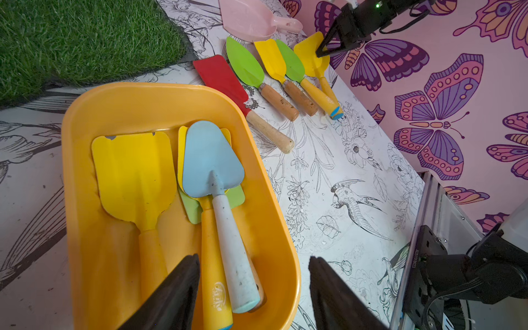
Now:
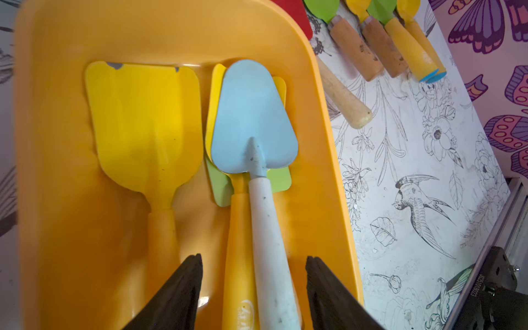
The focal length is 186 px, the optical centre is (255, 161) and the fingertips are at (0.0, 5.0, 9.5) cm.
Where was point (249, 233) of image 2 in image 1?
[216, 235]
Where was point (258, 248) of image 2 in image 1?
[222, 241]
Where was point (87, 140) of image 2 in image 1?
[93, 187]
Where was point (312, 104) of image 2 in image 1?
[247, 143]
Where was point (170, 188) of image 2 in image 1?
[154, 215]
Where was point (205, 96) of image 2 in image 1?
[174, 148]
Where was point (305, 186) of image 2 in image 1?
[254, 199]
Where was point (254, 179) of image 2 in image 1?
[215, 197]
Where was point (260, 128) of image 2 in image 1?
[216, 163]
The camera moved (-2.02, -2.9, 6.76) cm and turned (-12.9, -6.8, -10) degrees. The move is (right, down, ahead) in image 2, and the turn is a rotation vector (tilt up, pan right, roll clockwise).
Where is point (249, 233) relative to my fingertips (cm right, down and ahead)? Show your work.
Match in image 1: (216, 235)
Lens distortion: small
Corrected for the turn = (216, 235) rotated by (12.9, 6.8, 10) degrees = (232, 184)
Disparity in y = 184 - 233 = -49 px
Pixels from centre = 184 - 161 = 23 px
Depth = (focal length · move down - pixels from centre · move ahead) / disparity = (186 · (-2.9) - 23 · 6.76) / (-49) = (-539.4 - 155.48) / (-49) = -694.88 / (-49) = 14.2 cm
Right of the camera ≈ -0.5 cm
Down from the camera ≈ 5.1 cm
From the fingertips = (right, down, depth) - fingertips = (-0.5, 5.1, 14.2) - (0.0, 5.0, 9.5) = (-0.5, 0.1, 4.7) cm
Between the fingers? no
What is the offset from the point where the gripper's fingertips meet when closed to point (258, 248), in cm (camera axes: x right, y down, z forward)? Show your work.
Match in image 1: (222, 241)
Lens distortion: small
Corrected for the turn = (222, 241) rotated by (12.9, 6.8, 10) degrees = (237, 190)
Disparity in y = 190 - 248 = -58 px
Pixels from centre = 190 - 161 = 29 px
Depth = (focal length · move down - pixels from centre · move ahead) / disparity = (186 · (-2.9) - 29 · 6.76) / (-58) = (-539.4 - 196.04) / (-58) = -735.44 / (-58) = 12.7 cm
Right of the camera ≈ 0.2 cm
Down from the camera ≈ 5.6 cm
From the fingertips = (right, down, depth) - fingertips = (0.2, 5.6, 12.7) - (0.0, 5.0, 9.5) = (0.2, 0.6, 3.2) cm
Between the fingers? no
